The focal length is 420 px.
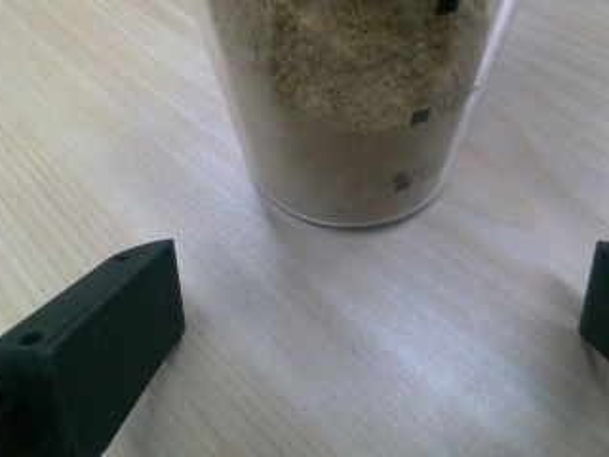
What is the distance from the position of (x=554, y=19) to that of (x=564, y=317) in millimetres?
155

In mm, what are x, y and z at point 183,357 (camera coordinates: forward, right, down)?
(120, -34, 36)

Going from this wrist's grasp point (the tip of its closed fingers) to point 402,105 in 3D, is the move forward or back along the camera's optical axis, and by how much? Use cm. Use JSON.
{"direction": "back", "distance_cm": 2.3}

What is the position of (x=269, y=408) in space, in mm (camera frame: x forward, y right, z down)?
(112, -9, 48)

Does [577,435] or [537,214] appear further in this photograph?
[537,214]

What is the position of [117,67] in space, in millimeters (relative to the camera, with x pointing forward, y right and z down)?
(189, -82, -71)

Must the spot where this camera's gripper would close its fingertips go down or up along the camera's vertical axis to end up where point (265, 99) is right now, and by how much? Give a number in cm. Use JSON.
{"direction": "up", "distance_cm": 3.6}

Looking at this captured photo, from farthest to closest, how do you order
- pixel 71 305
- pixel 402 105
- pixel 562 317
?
1. pixel 562 317
2. pixel 402 105
3. pixel 71 305

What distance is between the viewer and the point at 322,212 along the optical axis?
130 millimetres

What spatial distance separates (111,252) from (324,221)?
7.0 cm

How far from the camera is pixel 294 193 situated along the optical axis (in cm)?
12.6

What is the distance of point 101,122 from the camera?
0.172 m

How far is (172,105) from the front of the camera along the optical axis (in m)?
0.175

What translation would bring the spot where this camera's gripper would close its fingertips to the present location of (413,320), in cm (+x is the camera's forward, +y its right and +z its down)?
(1.0, 1.3, 2.1)

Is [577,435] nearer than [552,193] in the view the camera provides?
Yes

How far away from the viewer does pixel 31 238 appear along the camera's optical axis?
0.146 m

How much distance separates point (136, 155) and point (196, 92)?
0.038m

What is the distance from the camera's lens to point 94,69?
189 mm

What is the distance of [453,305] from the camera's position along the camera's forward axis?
0.122 metres

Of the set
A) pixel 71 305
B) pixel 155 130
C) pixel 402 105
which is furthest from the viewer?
pixel 155 130

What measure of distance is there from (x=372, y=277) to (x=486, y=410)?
4.9cm

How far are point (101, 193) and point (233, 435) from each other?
0.315ft

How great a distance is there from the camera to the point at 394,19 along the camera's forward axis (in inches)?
2.80

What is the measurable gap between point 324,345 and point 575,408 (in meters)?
0.070

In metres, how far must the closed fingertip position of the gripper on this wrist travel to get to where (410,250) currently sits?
0.027

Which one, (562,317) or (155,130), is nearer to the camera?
(562,317)

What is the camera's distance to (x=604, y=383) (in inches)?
4.21
